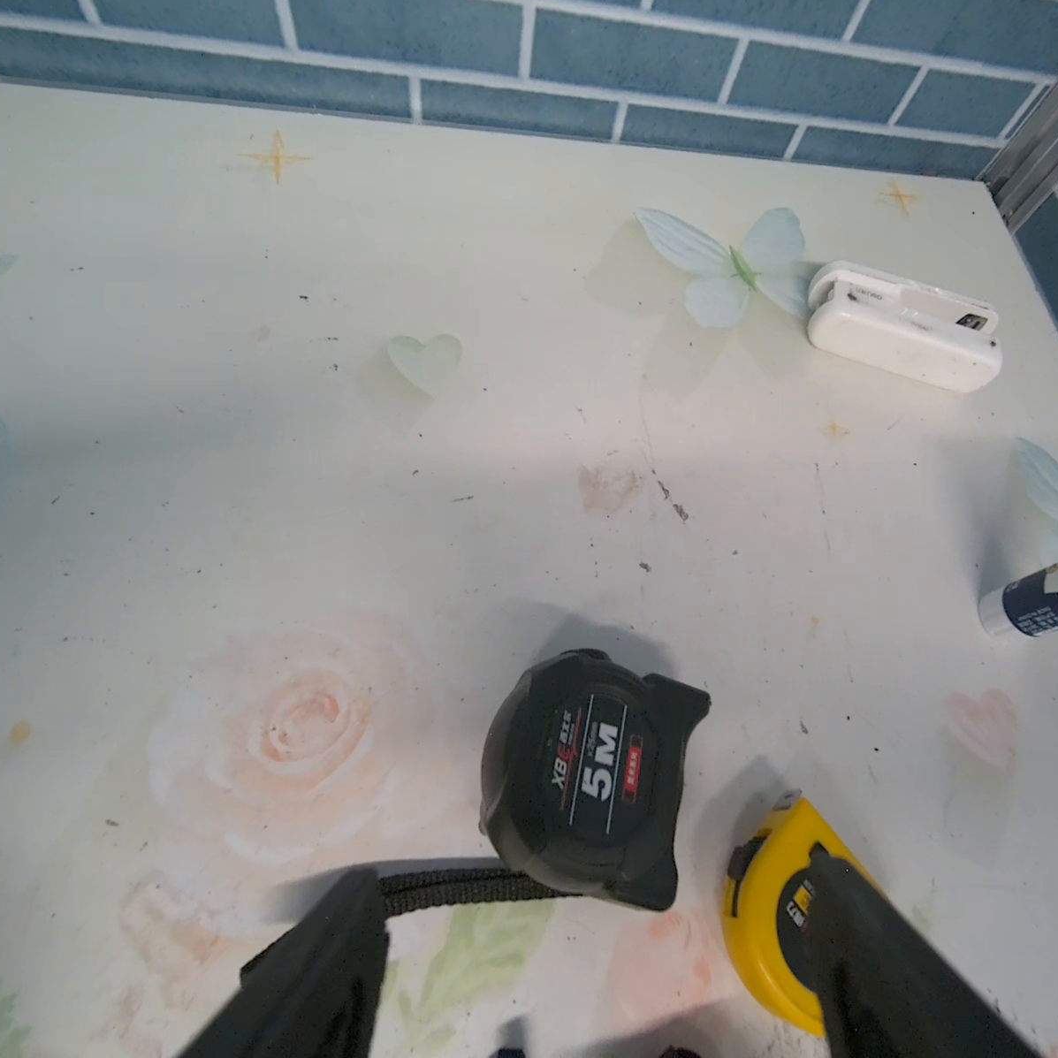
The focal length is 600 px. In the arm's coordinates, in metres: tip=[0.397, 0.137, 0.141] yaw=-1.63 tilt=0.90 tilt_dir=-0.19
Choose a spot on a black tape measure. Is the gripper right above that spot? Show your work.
Black tape measure: pixel (587, 778)
Going straight down, the gripper lands at: (535, 865)
Error right in the image ≈ 0.016 m
Error up in the image ≈ 0.023 m
Image right, in the arm's axes = (cos(yaw), sin(yaw)) = (cos(-1.63), sin(-1.63)) = (-0.059, -0.998)
Image up, in the arm's axes = (-sin(yaw), cos(yaw)) = (0.998, -0.059)
Move = error right * image right + error up * image up = 0.016 * (-0.059, -0.998) + 0.023 * (0.998, -0.059) = (0.022, -0.017) m
Target = tip + move = (0.397, 0.137) + (0.022, -0.017) = (0.419, 0.120) m
Distance to move = sqrt(0.022^2 + (-0.017)^2) = 0.028 m
Lined up (within 0.02 m)? 0.028 >= 0.02, so no
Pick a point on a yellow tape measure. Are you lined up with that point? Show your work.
Yellow tape measure: pixel (765, 924)
Going straight down, the gripper lands at: (535, 865)
Error right in the image ≈ 0.078 m
Error up in the image ≈ -0.015 m
Image right, in the arm's axes = (cos(yaw), sin(yaw)) = (cos(-1.63), sin(-1.63)) = (-0.059, -0.998)
Image up, in the arm's axes = (-sin(yaw), cos(yaw)) = (0.998, -0.059)
Move = error right * image right + error up * image up = 0.078 * (-0.059, -0.998) + (-0.015) * (0.998, -0.059) = (-0.020, -0.077) m
Target = tip + move = (0.397, 0.137) + (-0.020, -0.077) = (0.377, 0.060) m
Distance to move = sqrt((-0.020)^2 + (-0.077)^2) = 0.080 m
Lined up (within 0.02 m)? 0.080 >= 0.02, so no
